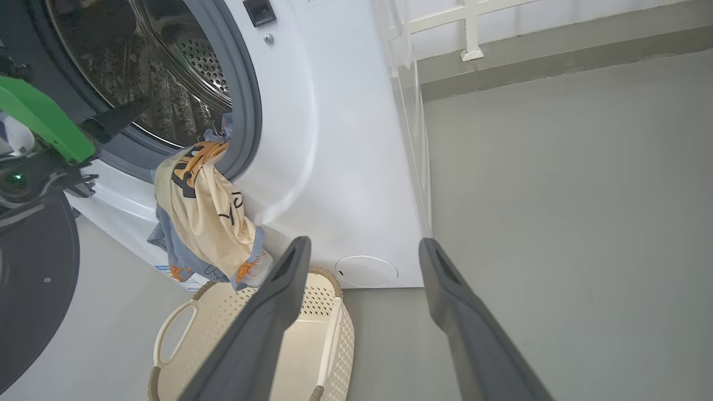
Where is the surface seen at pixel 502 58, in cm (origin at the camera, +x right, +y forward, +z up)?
(47.3, 88.1, 46.0)

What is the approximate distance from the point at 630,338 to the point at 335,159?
0.44 metres

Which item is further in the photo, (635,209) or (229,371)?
(635,209)

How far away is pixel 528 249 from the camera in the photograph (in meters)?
0.47

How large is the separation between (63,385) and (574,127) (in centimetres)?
131.1

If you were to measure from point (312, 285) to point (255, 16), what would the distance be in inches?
14.42

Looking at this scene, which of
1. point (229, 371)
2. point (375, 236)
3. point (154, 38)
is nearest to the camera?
point (229, 371)

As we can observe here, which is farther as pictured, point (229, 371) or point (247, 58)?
point (247, 58)

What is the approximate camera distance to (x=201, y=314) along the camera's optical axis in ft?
1.48

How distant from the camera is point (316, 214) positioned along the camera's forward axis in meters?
0.36

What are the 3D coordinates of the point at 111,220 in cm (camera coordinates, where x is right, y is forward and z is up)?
(-41.7, 46.0, -3.5)

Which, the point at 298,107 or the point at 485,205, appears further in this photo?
the point at 485,205

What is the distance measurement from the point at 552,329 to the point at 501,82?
2.580 feet

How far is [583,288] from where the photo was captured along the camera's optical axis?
40.2 cm

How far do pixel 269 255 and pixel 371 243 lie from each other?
0.562ft

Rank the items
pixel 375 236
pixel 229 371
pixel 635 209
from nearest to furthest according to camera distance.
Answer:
pixel 229 371 → pixel 375 236 → pixel 635 209

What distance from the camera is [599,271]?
0.41 meters

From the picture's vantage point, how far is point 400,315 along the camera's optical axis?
0.46 m

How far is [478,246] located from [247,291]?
0.42 meters

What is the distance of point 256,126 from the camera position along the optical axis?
0.993 ft

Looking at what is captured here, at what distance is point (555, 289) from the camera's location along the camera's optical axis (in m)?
0.41

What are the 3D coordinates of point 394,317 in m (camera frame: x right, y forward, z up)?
(0.065, 0.460, -0.196)

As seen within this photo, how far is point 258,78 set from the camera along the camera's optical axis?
260 mm
